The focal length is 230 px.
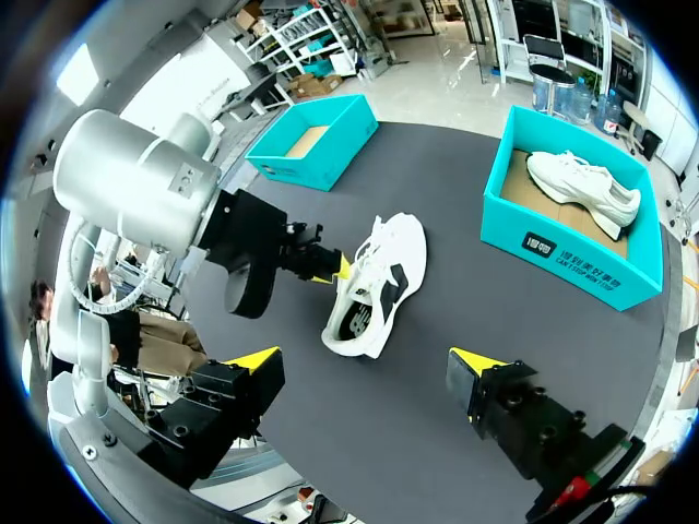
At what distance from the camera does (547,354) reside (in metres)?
0.29

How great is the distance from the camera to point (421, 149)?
0.55 metres

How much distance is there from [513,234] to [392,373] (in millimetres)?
325

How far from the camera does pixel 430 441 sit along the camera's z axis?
12.30 inches

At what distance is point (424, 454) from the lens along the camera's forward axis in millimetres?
305

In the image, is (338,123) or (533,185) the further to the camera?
(338,123)

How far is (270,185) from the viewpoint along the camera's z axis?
0.77 meters

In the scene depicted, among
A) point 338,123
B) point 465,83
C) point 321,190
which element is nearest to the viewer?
point 338,123

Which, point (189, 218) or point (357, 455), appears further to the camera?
point (357, 455)

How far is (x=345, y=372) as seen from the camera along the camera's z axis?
0.42 m

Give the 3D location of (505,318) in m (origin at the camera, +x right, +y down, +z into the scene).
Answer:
(0.244, 0.087, 0.345)

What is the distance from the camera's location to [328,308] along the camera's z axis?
1.599ft

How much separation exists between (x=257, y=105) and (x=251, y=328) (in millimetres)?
3393

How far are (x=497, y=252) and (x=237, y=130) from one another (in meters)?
1.98

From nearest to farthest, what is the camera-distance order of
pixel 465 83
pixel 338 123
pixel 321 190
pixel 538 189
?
pixel 538 189 < pixel 338 123 < pixel 321 190 < pixel 465 83

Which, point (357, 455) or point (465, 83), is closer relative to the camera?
point (357, 455)

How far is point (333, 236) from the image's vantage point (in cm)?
55.3

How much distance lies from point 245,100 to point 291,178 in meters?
2.96

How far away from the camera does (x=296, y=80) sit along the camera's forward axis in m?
2.74

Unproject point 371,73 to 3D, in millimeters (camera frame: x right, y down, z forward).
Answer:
(74, -2701, 2330)

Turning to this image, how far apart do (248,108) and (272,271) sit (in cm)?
497.2

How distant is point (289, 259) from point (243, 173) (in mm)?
1004

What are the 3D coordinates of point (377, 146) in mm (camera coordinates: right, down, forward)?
(32, -364, 619)
